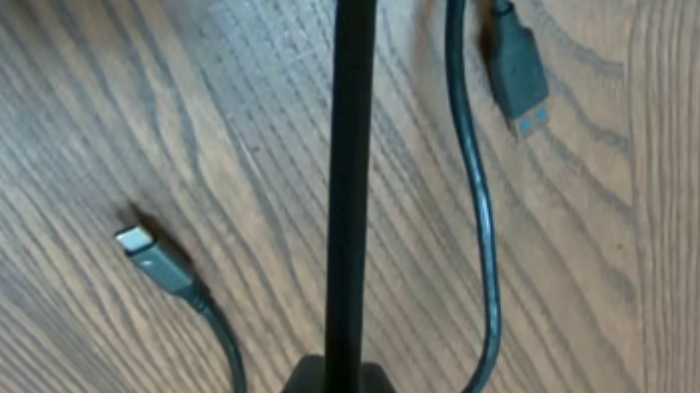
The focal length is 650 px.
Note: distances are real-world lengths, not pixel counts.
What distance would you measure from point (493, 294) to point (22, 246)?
6.13 inches

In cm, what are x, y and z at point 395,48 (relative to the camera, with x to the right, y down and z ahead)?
(1.3, -4.1, 17.9)

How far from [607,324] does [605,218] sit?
63 mm

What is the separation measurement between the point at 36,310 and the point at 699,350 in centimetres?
29.5

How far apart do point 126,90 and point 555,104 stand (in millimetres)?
130

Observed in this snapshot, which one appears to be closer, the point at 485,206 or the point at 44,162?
the point at 44,162

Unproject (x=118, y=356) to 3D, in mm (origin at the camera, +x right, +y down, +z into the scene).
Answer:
(-76, 52, 215)

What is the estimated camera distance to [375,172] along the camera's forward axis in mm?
202

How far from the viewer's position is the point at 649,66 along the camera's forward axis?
0.21 m

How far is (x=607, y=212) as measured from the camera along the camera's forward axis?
0.797 feet

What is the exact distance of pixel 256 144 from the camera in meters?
0.18

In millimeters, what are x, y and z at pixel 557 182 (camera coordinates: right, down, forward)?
(73, -5, 227)

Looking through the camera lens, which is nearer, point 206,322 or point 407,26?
point 407,26

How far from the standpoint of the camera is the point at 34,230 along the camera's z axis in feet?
0.59

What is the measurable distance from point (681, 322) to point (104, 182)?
0.26m

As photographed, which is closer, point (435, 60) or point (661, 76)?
point (435, 60)

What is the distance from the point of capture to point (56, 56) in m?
0.16

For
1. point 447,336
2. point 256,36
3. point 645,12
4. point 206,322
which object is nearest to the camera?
point 256,36

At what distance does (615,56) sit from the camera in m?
0.20

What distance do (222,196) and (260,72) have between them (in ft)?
0.13

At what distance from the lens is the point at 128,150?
175 millimetres

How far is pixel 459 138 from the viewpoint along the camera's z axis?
0.20m

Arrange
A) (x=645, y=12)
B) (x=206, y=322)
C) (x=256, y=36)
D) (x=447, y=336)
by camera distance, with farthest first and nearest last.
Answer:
(x=447, y=336)
(x=206, y=322)
(x=645, y=12)
(x=256, y=36)
